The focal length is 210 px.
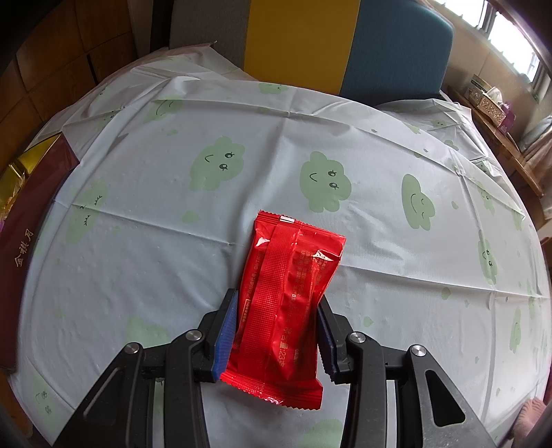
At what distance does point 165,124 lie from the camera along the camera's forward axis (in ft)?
0.622

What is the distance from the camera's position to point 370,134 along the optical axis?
0.207m

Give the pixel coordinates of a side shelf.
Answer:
[505, 141]

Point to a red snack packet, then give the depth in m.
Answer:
(288, 293), 0.110 m

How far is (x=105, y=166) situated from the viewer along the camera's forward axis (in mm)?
160

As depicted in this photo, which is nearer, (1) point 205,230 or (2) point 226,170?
(1) point 205,230

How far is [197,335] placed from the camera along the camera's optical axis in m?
0.076

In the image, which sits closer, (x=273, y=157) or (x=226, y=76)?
(x=273, y=157)

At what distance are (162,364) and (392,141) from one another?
0.950ft

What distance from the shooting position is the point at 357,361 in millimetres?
65

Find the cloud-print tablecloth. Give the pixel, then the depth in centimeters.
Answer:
(242, 145), 18.0 centimeters

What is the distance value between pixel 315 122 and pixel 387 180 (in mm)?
101

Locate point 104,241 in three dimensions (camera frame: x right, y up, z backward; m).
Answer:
(-0.133, -0.001, -0.126)

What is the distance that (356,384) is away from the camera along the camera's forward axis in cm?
5.4

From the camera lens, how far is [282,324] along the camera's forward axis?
0.104 meters

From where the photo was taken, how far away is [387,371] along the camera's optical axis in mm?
64

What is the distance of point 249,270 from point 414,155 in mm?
239

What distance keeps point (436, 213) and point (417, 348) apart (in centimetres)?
16.5

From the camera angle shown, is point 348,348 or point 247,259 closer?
point 348,348

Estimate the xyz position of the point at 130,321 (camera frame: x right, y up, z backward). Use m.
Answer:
(-0.092, -0.052, -0.106)
